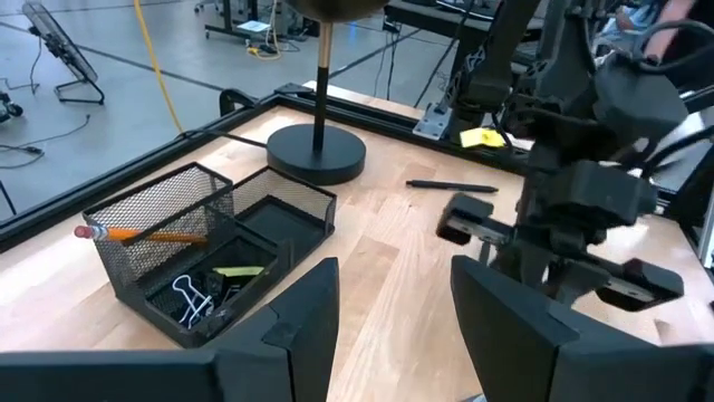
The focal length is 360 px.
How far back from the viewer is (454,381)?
0.997 feet

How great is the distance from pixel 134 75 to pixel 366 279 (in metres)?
3.544

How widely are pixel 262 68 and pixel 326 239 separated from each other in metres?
3.618

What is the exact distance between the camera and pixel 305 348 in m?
0.066

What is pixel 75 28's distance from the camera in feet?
12.882

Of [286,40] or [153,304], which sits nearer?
[153,304]

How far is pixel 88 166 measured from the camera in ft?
6.432

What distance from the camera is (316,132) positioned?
1.777 ft

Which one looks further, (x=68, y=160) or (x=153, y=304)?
(x=68, y=160)

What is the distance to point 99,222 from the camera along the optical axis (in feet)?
0.884

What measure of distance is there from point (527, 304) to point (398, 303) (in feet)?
0.994

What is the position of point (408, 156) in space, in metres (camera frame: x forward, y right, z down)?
(0.618, 0.084, -0.082)

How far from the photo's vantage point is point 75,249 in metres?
0.365

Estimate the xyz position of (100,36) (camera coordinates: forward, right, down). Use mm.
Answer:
(3818, -2768, -1801)

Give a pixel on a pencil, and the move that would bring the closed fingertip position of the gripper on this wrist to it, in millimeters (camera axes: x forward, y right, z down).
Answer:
(146,233), offset (169, -175, 4)

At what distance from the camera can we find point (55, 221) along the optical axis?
0.388m

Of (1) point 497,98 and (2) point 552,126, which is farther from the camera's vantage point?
(1) point 497,98

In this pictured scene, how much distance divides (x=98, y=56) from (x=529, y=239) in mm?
4240

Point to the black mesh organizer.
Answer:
[191,241]
